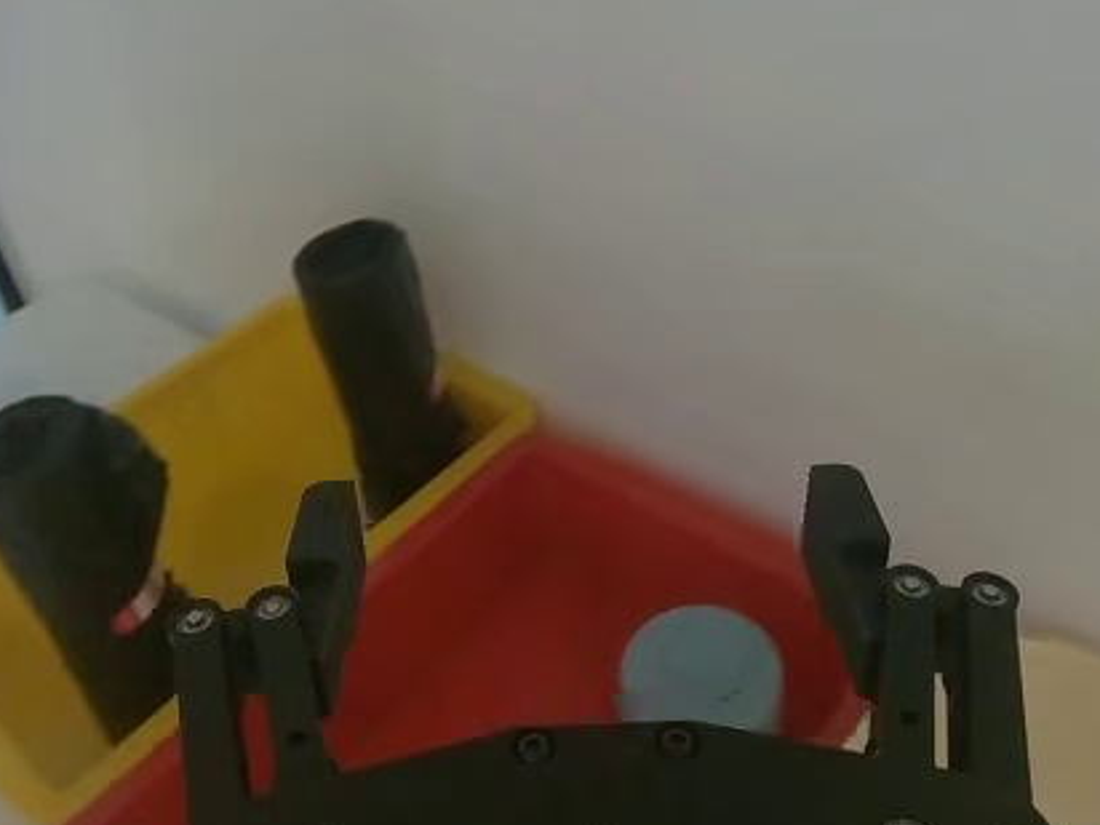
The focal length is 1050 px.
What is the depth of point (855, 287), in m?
0.329
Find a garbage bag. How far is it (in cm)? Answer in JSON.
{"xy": [78, 535], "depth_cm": 33.4}
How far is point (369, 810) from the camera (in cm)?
10.9
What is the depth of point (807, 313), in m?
0.350
